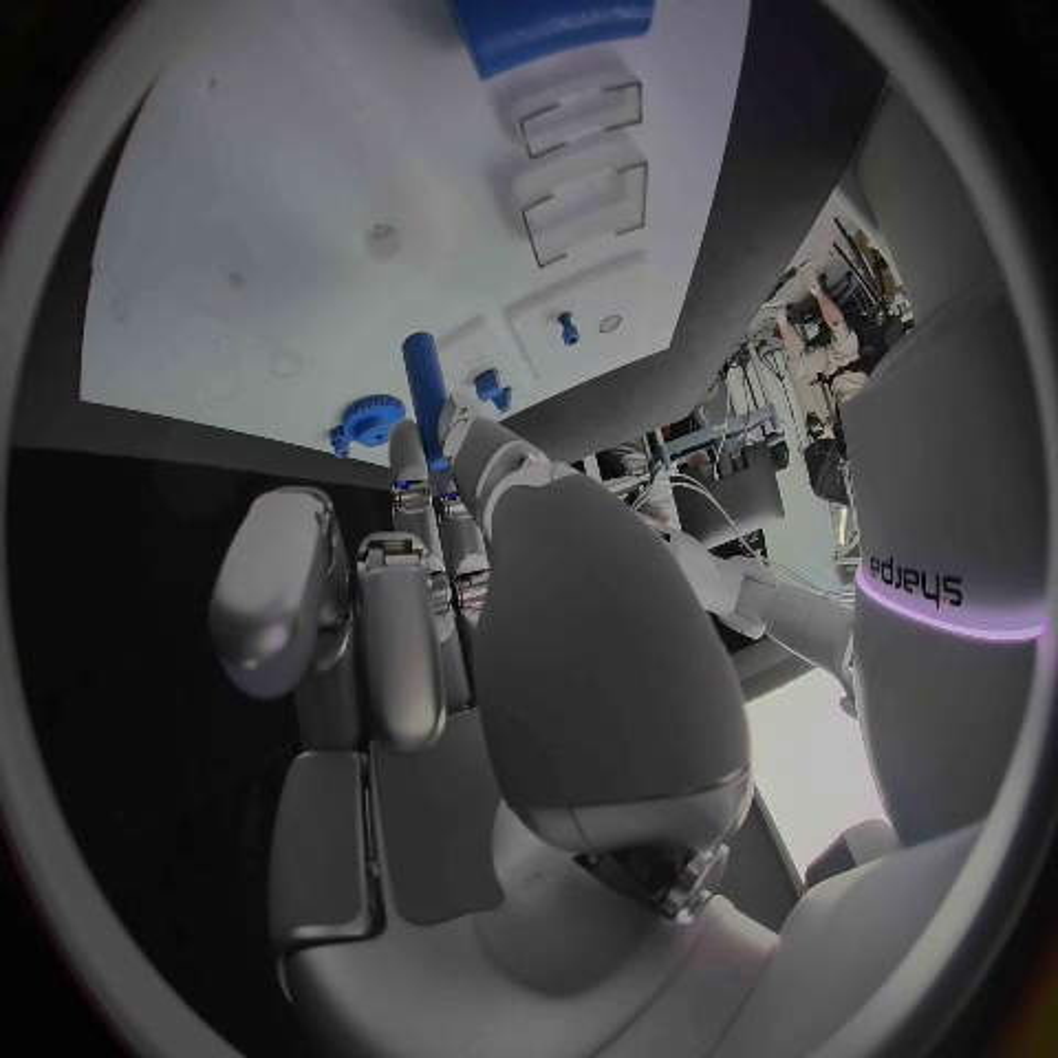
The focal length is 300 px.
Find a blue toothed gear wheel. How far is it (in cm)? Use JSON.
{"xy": [369, 419], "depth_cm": 23.5}
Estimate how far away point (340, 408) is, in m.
0.22
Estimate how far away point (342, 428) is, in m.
0.24
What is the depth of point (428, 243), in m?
0.13
